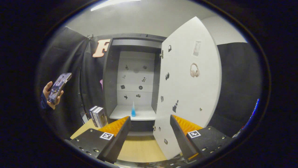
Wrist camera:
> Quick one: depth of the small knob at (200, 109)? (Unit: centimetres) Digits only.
16.5
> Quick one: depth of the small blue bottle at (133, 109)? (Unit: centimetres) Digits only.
52.4
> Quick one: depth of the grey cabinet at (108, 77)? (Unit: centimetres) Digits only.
45.8
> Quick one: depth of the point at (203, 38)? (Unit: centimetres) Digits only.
13.9
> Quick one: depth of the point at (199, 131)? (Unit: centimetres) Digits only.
6.6
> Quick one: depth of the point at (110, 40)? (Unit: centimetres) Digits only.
39.3
